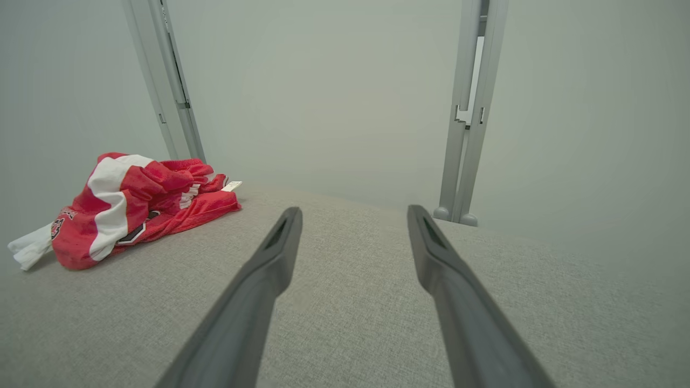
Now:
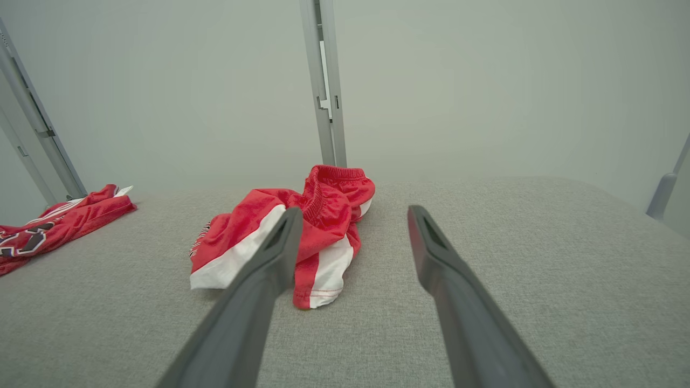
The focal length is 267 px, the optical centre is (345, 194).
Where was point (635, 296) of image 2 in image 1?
out of view
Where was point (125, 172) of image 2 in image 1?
[239, 153]
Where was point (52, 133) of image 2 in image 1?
[188, 106]
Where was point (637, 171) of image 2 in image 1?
out of view
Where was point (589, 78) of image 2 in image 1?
out of view
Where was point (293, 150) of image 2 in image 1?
[409, 163]
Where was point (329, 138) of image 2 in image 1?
[459, 159]
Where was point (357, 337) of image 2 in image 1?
out of view
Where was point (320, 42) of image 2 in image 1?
[479, 38]
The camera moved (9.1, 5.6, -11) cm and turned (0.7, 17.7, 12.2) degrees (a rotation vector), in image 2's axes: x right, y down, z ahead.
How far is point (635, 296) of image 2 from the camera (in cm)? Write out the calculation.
Same point in image 1: out of view, so can't triangulate
Estimated depth ≈ 23.5 cm
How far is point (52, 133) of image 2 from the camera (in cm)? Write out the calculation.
Same point in image 1: (188, 106)
Lens distortion: too large to triangulate
Estimated depth ≈ 91.4 cm
